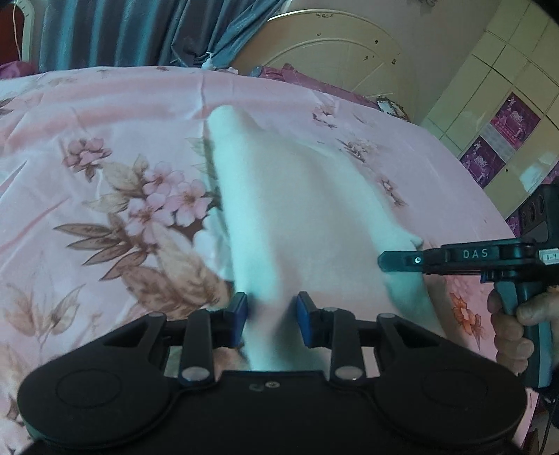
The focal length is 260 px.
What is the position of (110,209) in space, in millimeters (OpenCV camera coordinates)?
(-123, -21, 169)

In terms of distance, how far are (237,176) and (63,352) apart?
0.18 meters

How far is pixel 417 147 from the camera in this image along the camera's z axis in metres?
0.58

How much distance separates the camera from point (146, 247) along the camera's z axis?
0.541ft

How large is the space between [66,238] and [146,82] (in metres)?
0.28

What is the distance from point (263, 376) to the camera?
61mm

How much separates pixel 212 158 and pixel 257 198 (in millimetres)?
81

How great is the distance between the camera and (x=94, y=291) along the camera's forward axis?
13.0 cm

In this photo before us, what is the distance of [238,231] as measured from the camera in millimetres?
188

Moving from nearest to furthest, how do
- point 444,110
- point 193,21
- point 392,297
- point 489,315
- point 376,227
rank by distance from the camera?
point 392,297, point 376,227, point 489,315, point 193,21, point 444,110

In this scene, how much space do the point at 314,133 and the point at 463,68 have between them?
273.1 cm

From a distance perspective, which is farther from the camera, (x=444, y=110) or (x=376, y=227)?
(x=444, y=110)

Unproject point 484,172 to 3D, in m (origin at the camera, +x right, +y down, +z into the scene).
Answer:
(1.983, -0.615, 1.780)

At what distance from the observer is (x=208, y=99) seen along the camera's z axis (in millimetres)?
320

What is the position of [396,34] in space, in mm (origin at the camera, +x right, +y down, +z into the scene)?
(912, -1504, 1321)

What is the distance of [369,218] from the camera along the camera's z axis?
23.3cm

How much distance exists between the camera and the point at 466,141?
6.207 feet

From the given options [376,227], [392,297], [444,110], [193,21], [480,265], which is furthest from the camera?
[444,110]

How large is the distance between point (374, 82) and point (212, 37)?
1.27 meters

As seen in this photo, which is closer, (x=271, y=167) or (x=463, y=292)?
(x=271, y=167)

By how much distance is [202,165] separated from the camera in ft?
0.77

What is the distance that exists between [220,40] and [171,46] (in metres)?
0.28

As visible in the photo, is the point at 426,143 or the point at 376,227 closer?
the point at 376,227
